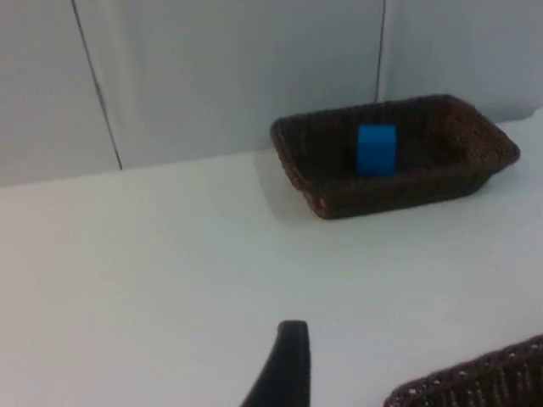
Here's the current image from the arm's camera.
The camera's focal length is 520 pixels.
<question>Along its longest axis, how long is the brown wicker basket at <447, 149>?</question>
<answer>293 millimetres</answer>
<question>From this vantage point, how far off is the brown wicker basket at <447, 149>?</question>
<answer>757 millimetres</answer>
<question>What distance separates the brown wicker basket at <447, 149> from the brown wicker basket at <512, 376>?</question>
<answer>400 millimetres</answer>
